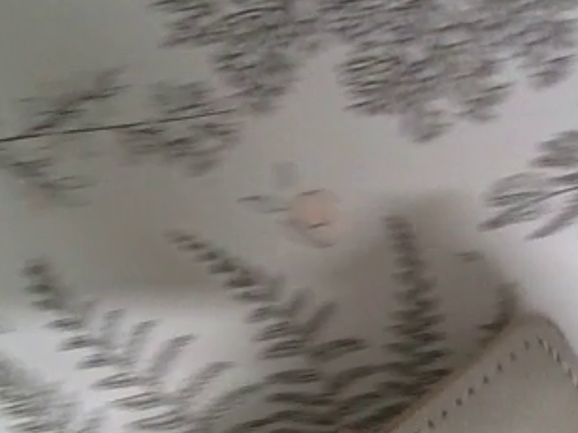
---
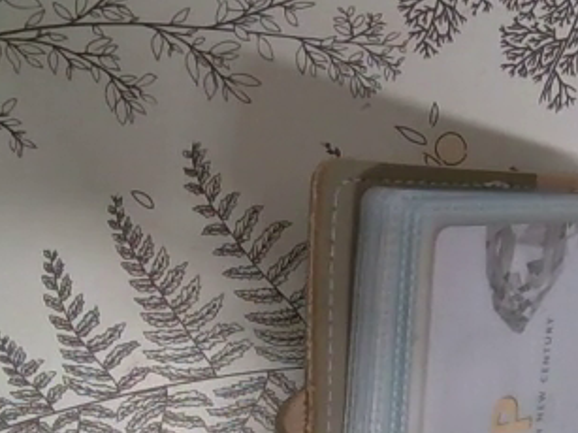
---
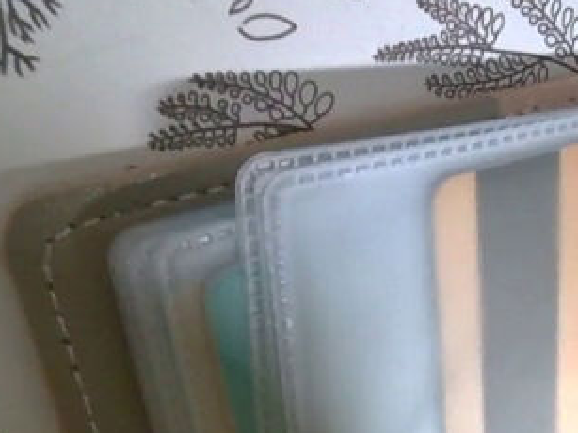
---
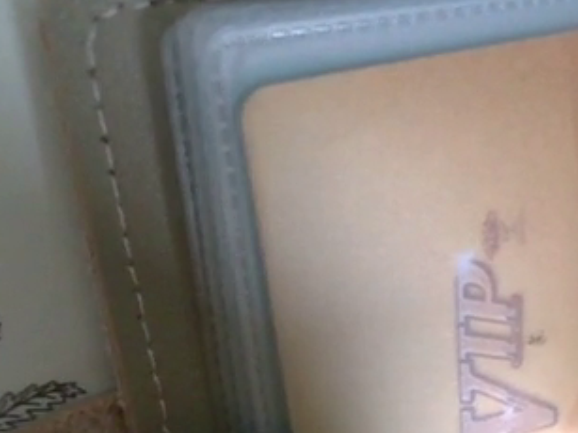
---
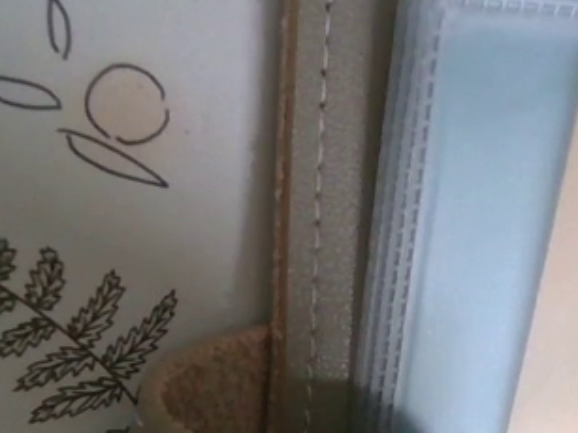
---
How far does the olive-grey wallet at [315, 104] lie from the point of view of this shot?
That's 7.4 cm.
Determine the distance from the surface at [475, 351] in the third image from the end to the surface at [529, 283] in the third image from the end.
roughly 1.1 cm
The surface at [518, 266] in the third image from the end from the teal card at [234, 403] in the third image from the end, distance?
About 3.8 cm apart.
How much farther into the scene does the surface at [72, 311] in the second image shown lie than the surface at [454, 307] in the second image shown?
The gap is 2.6 cm.
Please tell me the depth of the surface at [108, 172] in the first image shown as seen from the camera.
That's 14.9 cm.
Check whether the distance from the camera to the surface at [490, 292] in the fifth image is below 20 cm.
yes
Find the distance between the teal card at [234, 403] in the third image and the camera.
Its depth is about 7.7 cm.
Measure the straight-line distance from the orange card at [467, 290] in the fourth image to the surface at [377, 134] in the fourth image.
2.2 cm or so.
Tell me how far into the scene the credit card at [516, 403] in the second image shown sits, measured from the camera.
Its depth is about 14.6 cm.
